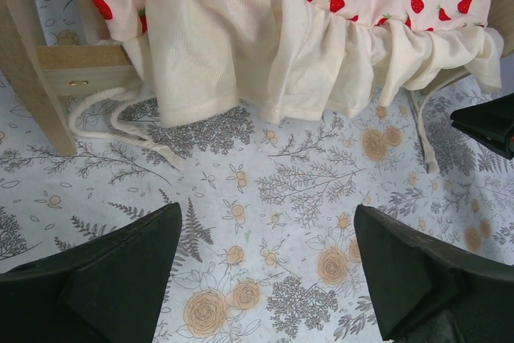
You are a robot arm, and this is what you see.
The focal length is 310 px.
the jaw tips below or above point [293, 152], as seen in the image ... below
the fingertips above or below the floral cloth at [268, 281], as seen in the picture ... above
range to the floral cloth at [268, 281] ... 310 mm
